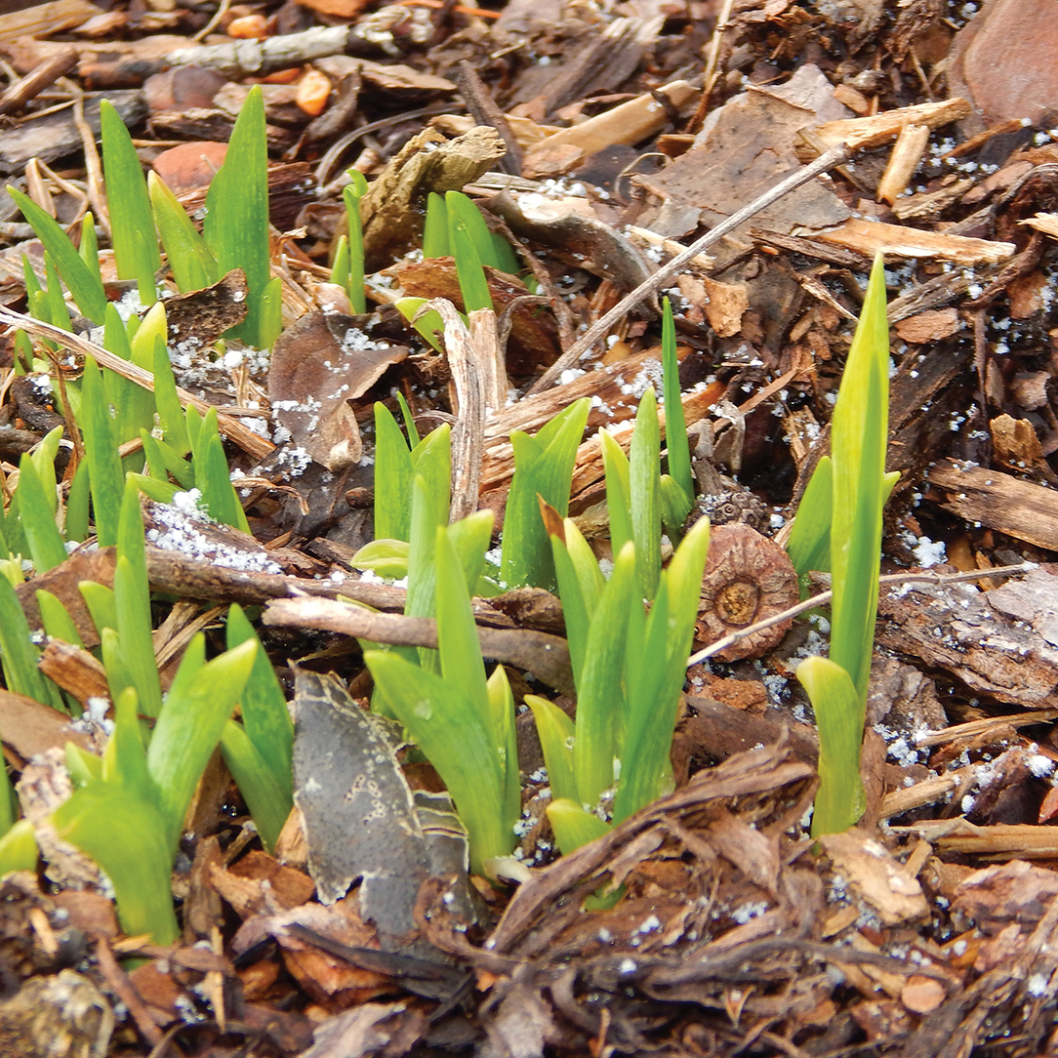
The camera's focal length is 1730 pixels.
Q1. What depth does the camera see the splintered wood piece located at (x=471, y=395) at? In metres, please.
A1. 0.351m.

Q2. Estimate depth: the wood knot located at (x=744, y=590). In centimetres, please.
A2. It's 33.0cm away.

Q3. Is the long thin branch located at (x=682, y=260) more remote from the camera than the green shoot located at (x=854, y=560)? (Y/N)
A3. Y

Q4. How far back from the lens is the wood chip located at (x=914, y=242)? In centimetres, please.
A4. I'd say 38.6cm.

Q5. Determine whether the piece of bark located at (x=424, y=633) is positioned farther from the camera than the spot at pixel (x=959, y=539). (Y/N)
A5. N

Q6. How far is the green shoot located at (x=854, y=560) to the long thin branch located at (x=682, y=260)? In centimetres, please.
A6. Around 11.5cm, point to point.

